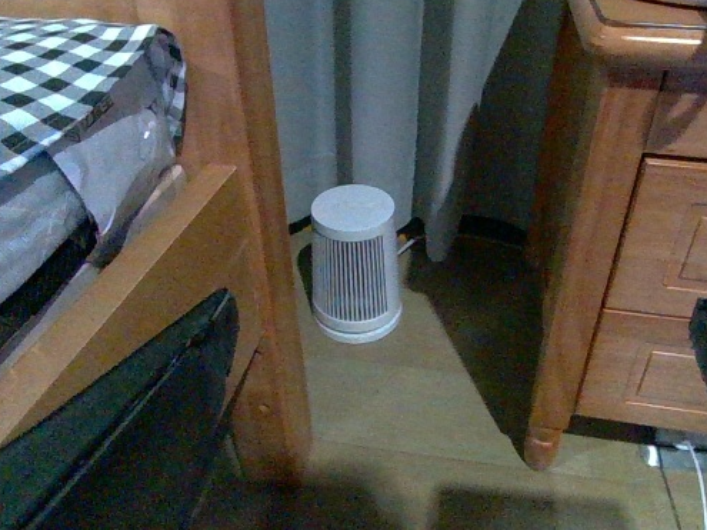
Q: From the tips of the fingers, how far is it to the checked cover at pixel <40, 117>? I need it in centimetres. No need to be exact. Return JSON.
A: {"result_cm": 24}
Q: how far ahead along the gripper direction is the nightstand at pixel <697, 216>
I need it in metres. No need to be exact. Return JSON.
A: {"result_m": 0.28}
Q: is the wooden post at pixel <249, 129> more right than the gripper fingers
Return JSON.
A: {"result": false}
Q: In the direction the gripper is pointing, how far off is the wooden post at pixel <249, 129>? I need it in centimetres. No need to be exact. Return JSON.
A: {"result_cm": 29}
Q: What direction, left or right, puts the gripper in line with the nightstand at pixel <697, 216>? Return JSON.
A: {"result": "right"}
